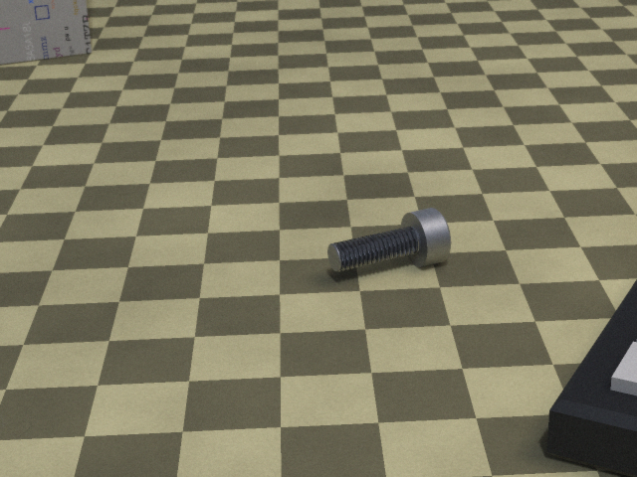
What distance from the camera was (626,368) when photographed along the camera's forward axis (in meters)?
0.245

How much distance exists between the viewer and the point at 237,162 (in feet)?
1.342

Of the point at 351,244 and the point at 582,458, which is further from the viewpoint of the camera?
the point at 351,244

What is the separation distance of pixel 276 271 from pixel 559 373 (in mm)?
88

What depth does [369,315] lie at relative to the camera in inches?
12.02

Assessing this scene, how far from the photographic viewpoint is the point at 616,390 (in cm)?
24.2

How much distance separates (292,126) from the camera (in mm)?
441

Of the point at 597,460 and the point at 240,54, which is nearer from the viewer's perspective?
the point at 597,460

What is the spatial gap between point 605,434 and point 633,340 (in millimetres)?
32

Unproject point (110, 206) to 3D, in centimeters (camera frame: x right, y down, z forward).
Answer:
(-6.5, -1.0, 37.7)

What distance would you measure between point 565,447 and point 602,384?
0.015 metres

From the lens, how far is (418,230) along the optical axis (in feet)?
1.063

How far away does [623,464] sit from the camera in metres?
0.237

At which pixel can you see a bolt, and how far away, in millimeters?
(409, 240), 323 millimeters

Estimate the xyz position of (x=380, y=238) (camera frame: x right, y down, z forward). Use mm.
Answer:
(17, 0, 321)

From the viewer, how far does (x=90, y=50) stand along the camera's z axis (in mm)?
540

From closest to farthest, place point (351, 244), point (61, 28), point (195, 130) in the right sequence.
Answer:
point (351, 244)
point (195, 130)
point (61, 28)

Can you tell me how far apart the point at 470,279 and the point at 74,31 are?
10.98 inches
